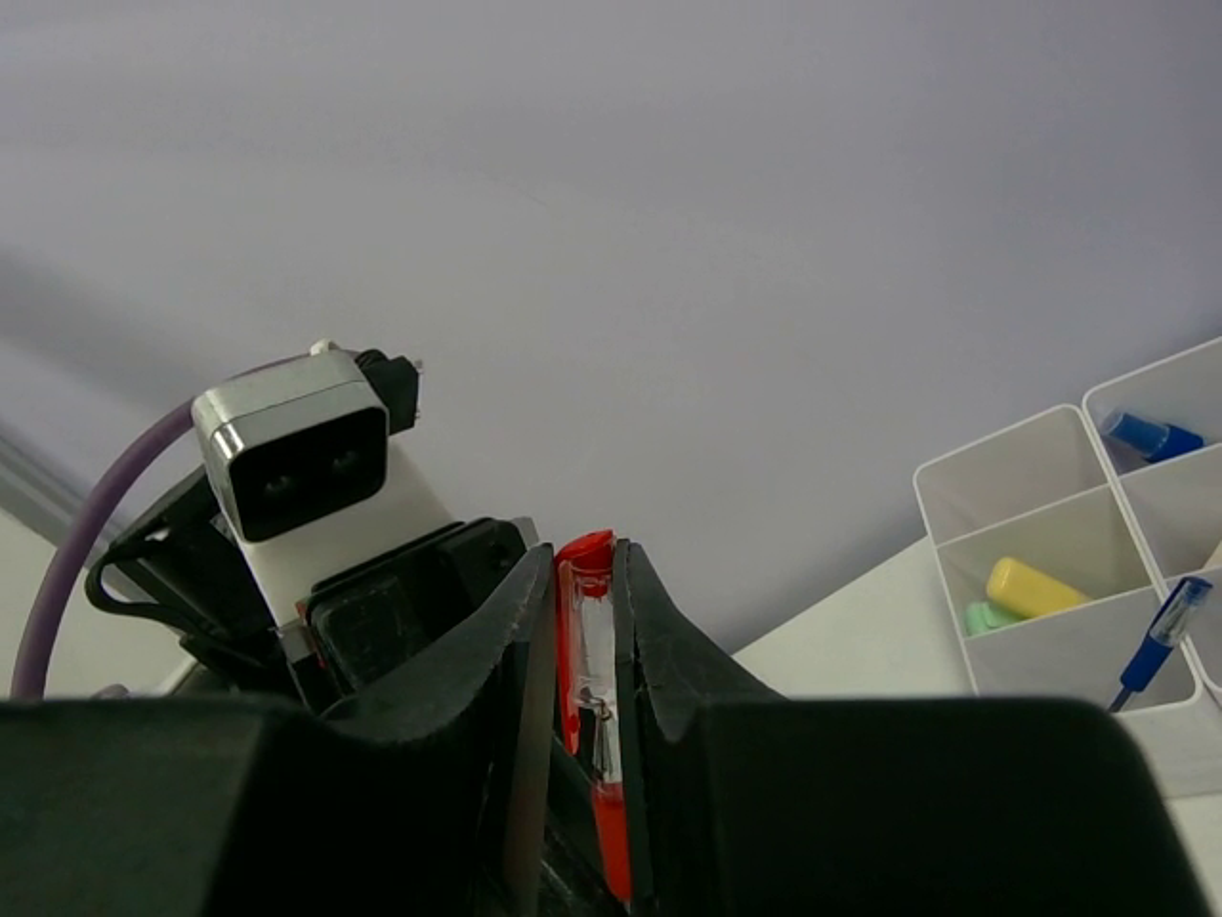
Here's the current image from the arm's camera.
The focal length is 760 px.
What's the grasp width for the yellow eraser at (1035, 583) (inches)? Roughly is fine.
About 1 inch across.
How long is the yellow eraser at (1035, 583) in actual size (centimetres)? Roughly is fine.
Around 4 centimetres long.
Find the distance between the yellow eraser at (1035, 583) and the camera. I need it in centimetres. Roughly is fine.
Depth: 37 centimetres.
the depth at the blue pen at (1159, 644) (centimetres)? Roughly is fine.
33 centimetres.
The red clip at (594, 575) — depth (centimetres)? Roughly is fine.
Close to 14 centimetres.
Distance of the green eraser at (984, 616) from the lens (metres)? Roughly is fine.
It's about 0.40 metres away.
